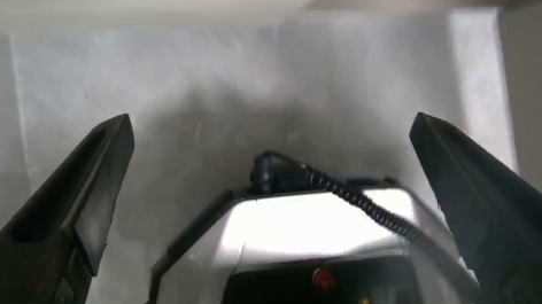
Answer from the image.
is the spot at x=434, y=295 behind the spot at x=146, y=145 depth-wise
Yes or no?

no

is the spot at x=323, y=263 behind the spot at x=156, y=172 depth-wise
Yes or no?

no

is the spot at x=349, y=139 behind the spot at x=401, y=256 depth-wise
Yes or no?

yes

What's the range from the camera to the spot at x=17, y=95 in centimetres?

Estimated at 59.4 cm.

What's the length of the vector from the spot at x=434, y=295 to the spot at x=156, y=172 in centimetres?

That's roughly 49.1 cm.

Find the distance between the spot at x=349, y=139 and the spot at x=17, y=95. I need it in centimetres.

60.4 cm or so.

